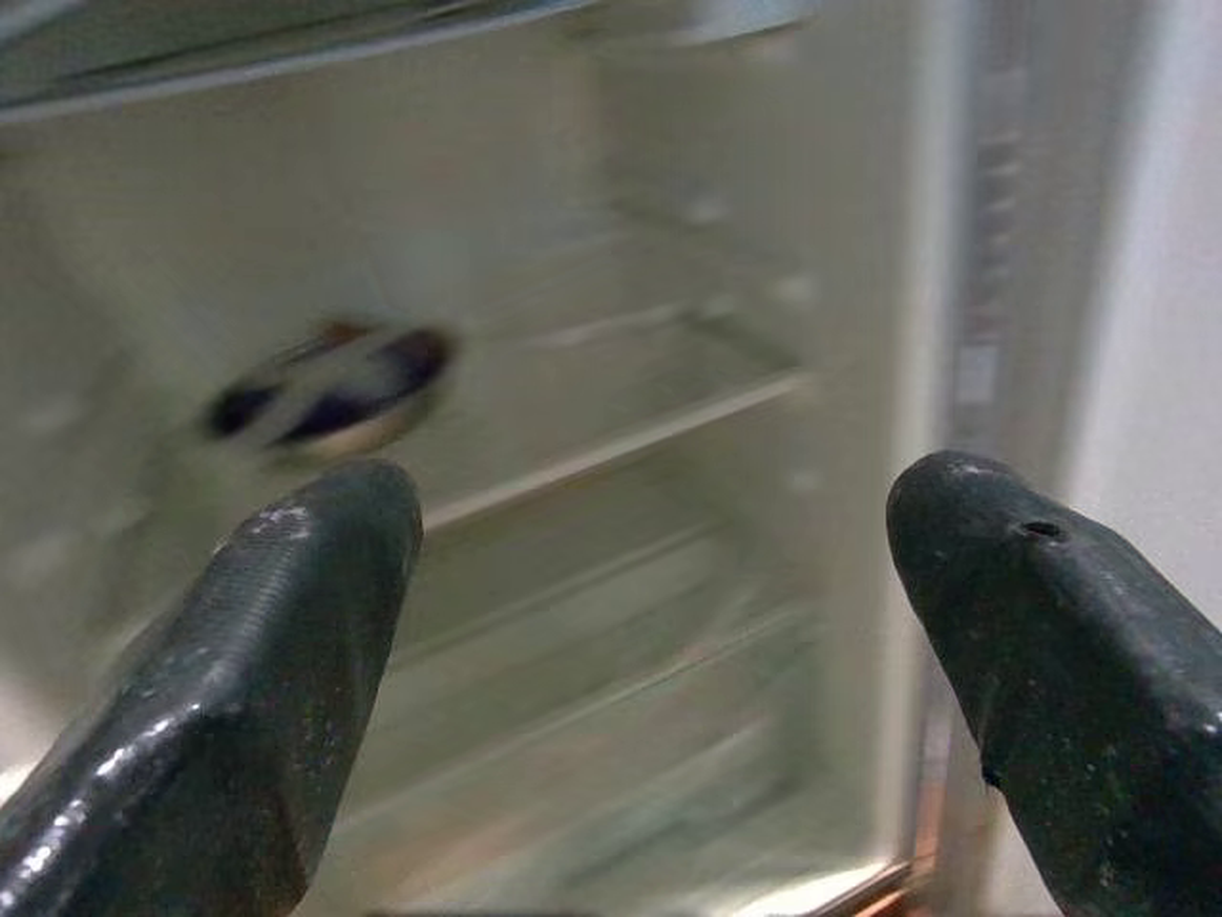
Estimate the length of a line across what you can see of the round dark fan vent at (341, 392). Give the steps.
Physical span: about 14.8 cm
Edge pixels: (254, 447), (444, 328)
Span in pixels = sqrt((444 - 254)^2 + (447 - 328)^2) = 224 px
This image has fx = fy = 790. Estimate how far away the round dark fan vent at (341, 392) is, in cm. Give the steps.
Depth = focal length * physical span / span in pixels = 790 * 14.8 / 224 = 52.2 cm
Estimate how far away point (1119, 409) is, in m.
0.289
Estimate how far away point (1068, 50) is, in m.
0.258
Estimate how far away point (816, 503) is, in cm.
49.3
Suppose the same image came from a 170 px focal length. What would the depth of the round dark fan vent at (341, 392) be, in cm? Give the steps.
Depth = focal length * physical span / span in pixels = 170 * 14.8 / 224 = 11.2 cm
